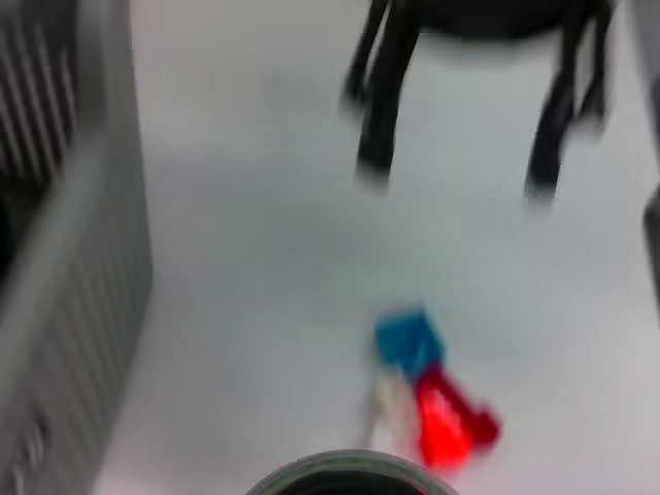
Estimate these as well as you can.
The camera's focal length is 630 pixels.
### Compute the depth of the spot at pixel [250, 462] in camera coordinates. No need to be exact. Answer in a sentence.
The depth of the spot at pixel [250, 462] is 0.31 m.

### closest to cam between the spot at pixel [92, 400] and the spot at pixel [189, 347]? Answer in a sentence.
Weighing the spot at pixel [92, 400] against the spot at pixel [189, 347] for camera distance, the nearer is the spot at pixel [92, 400].

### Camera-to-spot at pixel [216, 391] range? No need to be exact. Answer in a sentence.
Measured from the camera, the spot at pixel [216, 391] is 0.32 m away.

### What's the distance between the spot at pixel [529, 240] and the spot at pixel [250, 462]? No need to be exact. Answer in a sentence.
The straight-line distance between the spot at pixel [529, 240] and the spot at pixel [250, 462] is 0.22 m.

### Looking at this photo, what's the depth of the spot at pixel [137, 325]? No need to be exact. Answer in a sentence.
The camera is separated from the spot at pixel [137, 325] by 0.33 m.

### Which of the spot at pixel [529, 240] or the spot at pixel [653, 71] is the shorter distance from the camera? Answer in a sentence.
In the depth comparison of the spot at pixel [529, 240] and the spot at pixel [653, 71], the closer one is the spot at pixel [529, 240].

